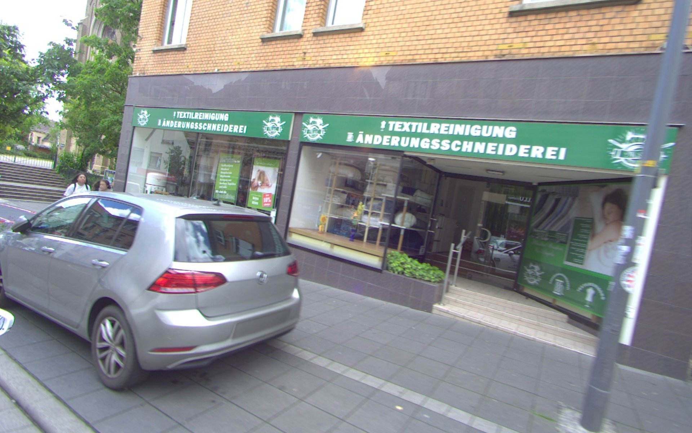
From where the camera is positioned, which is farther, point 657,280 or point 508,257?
point 508,257

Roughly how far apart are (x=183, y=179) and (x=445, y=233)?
818cm

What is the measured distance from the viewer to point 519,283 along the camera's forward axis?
710 cm

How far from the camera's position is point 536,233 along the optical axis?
6.86 m

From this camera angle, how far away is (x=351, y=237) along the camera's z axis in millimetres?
8617

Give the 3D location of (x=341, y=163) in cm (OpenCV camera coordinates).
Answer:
(-16, -145, 855)

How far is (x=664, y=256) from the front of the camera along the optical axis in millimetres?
4375

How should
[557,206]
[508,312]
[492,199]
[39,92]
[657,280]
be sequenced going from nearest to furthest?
[657,280], [508,312], [557,206], [39,92], [492,199]

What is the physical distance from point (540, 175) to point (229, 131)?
6.69m

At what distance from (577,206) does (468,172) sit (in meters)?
2.08

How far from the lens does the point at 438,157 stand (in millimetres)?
5917

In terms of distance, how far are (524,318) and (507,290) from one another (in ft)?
5.51

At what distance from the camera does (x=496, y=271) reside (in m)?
8.30

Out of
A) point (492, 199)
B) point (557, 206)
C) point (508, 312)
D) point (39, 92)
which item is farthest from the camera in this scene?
point (492, 199)

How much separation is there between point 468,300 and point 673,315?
2635mm

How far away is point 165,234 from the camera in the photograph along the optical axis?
2699 mm

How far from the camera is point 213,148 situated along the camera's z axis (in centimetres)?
1336

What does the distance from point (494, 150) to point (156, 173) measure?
1058 centimetres

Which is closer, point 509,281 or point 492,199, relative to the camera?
point 509,281

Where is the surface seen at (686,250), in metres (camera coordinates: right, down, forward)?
(4.07, 0.29, 4.27)

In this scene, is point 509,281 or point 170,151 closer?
point 509,281

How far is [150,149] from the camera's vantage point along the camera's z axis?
11.4m

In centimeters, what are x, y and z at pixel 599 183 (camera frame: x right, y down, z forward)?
(394, -65, 557)
